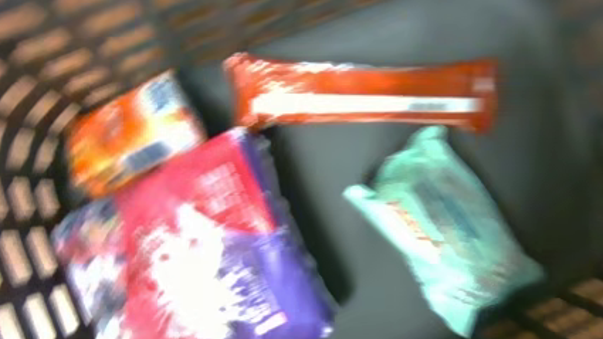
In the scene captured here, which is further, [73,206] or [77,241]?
[73,206]

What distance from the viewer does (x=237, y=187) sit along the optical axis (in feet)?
0.820

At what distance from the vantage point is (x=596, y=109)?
287mm

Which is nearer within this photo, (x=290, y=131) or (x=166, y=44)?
(x=166, y=44)

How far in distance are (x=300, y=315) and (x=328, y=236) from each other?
0.068 metres

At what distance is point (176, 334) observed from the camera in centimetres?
24.8

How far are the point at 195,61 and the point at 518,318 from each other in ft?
0.810

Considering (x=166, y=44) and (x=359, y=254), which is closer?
(x=166, y=44)

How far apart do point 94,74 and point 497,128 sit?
24.5cm

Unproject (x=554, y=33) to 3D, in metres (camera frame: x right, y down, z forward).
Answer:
(0.165, -0.089, 0.299)

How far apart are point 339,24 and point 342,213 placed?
0.124 m

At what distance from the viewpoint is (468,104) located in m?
0.292

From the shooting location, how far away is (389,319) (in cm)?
29.3

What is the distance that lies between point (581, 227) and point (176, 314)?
10.22 inches

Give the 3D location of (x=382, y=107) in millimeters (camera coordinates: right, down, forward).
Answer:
(51, -39, 291)

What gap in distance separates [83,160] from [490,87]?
256mm

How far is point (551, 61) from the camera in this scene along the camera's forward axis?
304mm

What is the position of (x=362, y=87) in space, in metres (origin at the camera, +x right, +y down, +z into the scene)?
(0.038, -0.051, 0.290)

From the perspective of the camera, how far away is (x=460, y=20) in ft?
1.030

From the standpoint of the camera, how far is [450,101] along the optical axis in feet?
0.958

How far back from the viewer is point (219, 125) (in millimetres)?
302
